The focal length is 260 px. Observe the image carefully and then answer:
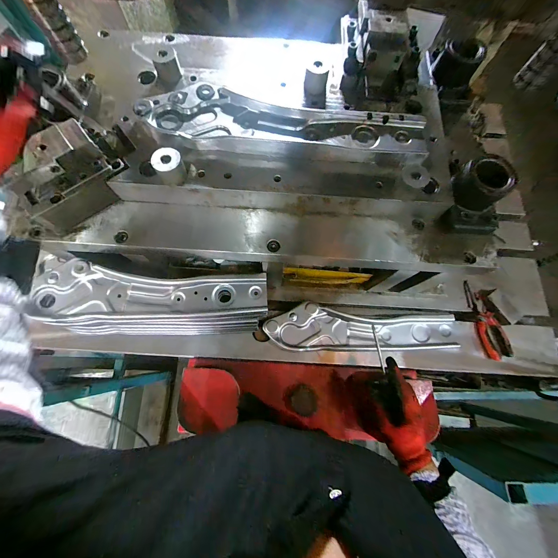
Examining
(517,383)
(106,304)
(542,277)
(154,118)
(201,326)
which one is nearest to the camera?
(154,118)

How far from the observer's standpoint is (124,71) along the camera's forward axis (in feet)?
1.798

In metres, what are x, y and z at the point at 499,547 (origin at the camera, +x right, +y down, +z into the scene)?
(0.759, 0.924, 0.884)

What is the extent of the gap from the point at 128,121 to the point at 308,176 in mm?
309

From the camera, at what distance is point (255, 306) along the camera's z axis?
0.496 meters

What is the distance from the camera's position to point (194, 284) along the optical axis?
0.492 meters

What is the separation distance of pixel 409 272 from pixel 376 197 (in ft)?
0.538

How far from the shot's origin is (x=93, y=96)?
0.477 m

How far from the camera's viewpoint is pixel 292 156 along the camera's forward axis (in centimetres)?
41.2

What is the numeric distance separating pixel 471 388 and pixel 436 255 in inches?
29.15

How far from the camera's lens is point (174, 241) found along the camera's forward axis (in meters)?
0.444

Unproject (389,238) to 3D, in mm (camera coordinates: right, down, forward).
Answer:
(190, -69, 441)

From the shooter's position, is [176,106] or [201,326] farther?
[201,326]

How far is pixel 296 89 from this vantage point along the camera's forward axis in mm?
499

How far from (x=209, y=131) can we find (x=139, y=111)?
0.364 ft

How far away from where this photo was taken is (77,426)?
2.955ft

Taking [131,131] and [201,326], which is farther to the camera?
[201,326]

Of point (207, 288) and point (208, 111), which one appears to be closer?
point (208, 111)

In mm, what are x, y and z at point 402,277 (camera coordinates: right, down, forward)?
(250, -2, 517)

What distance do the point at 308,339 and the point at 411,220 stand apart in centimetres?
32.8

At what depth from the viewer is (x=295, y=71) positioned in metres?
0.523

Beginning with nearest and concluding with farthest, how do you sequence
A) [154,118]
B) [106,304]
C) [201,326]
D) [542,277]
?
[154,118]
[106,304]
[201,326]
[542,277]

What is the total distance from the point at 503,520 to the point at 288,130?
137.7 cm
